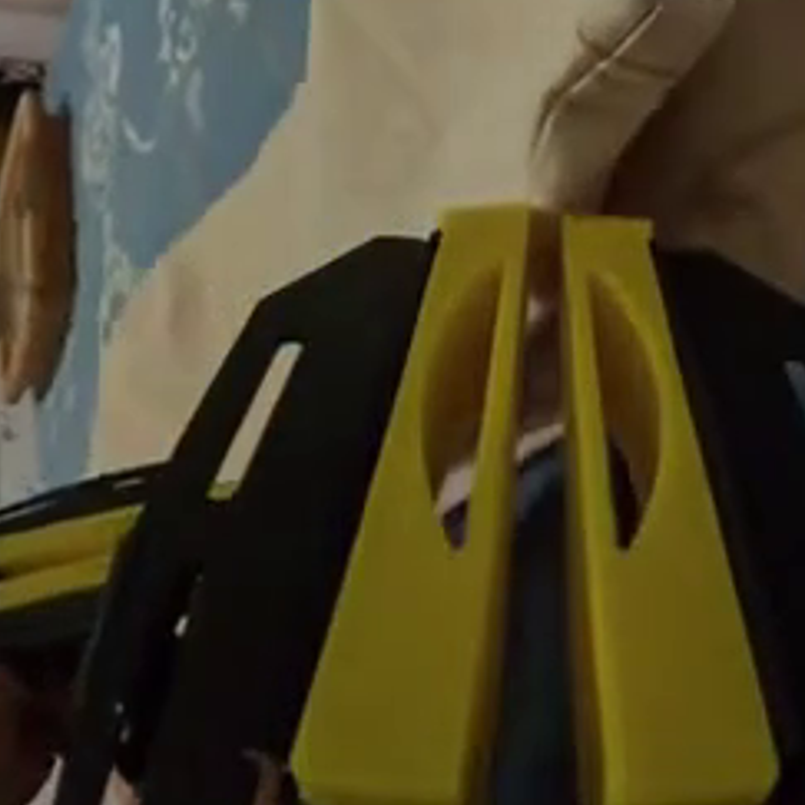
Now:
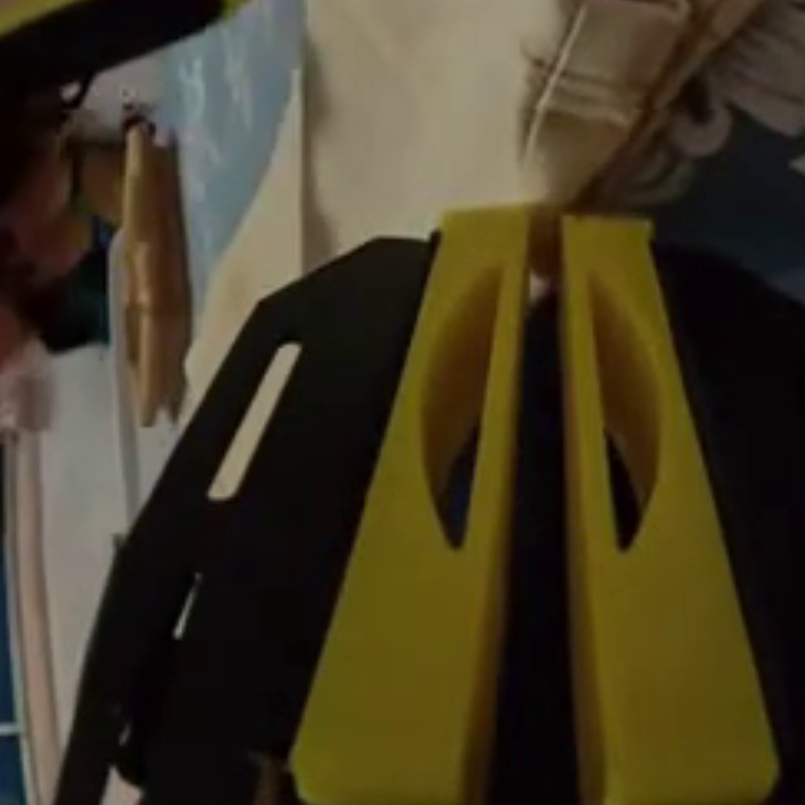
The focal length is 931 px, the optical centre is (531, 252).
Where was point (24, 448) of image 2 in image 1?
out of view
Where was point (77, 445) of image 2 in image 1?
out of view
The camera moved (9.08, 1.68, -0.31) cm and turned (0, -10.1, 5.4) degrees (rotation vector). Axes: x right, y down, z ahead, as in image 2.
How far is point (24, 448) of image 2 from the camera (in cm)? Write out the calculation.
Same point in image 1: out of view, so can't triangulate
Estimated depth ≈ 362.7 cm
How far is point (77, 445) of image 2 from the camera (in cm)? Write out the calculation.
Same point in image 1: out of view, so can't triangulate
Estimated depth ≈ 368.7 cm
